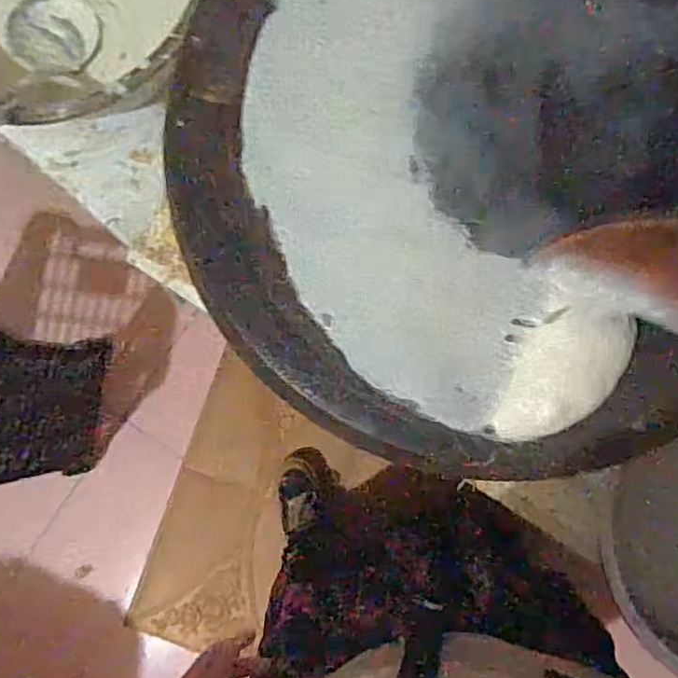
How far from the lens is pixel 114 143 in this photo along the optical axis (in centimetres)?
84.9

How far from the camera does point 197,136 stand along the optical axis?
52.8cm

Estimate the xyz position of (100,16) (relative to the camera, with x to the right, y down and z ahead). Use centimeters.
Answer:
(-29.8, -41.1, 83.3)

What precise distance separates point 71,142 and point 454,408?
648mm

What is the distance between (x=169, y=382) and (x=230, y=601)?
1.580 ft

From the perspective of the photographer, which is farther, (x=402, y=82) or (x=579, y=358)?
(x=402, y=82)

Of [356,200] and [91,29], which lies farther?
[91,29]

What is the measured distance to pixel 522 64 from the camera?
0.493m

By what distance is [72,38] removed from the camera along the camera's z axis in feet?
2.748

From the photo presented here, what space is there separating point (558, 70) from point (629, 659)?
77.4 cm

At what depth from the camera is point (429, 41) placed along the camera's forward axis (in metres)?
0.506

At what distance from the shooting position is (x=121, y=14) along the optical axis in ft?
2.743

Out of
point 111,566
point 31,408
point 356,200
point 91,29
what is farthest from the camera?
point 111,566

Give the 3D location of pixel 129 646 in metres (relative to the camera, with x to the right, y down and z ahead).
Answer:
(-0.427, 0.641, 1.368)

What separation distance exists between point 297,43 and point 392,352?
0.865 feet

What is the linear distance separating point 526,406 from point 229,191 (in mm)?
291

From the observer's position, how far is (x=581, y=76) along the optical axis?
0.479m

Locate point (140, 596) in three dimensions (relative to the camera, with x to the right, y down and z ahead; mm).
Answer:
(-407, 540, 1375)

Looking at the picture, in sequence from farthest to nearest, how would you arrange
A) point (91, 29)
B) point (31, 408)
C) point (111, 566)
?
1. point (111, 566)
2. point (31, 408)
3. point (91, 29)

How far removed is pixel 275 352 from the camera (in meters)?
0.512

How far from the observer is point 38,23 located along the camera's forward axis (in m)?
0.832

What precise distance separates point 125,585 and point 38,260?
2.360 feet

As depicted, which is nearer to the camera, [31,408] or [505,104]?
[505,104]
